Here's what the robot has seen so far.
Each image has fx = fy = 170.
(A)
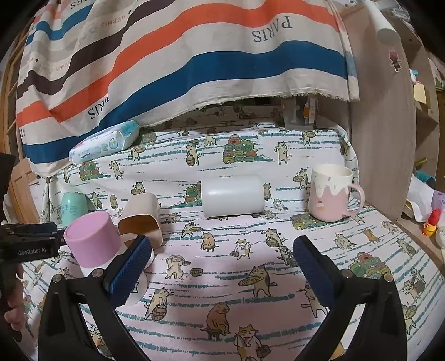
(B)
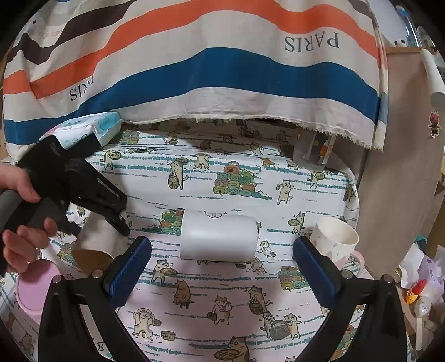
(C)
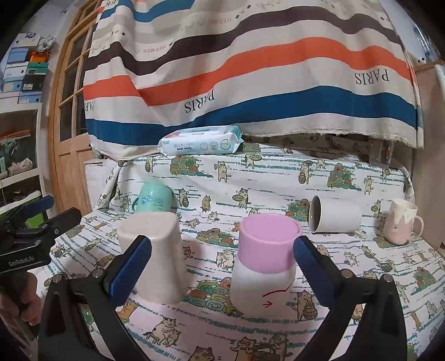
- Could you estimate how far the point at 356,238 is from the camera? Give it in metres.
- about 0.273 m
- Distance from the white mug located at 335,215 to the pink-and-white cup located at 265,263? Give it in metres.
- about 0.238 m
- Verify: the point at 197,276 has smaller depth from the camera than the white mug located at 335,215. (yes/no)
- yes
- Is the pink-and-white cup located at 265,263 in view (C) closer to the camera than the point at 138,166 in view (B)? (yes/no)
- yes
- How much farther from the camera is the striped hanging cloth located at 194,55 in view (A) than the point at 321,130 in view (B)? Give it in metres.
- 0.036 m
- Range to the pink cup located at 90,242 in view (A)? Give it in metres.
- about 0.119 m
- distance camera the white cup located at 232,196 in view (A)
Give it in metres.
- about 0.294 m
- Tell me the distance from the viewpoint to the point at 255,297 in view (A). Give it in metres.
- about 0.155 m
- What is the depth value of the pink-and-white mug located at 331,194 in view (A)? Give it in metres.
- about 0.243 m
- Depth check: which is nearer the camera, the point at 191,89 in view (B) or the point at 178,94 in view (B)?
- the point at 191,89 in view (B)
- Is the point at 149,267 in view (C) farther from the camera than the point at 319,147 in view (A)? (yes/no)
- no
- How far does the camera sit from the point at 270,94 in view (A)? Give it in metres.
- about 0.338 m
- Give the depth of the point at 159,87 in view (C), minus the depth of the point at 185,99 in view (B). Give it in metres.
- 0.152 m
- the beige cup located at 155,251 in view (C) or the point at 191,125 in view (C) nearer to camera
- the beige cup located at 155,251 in view (C)
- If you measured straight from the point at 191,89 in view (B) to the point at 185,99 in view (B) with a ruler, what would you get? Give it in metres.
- about 0.026 m
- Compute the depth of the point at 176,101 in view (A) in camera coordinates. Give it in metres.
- about 0.350 m
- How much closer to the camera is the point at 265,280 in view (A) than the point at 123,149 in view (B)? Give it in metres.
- 0.097 m
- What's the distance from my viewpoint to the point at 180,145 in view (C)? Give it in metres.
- about 0.401 m
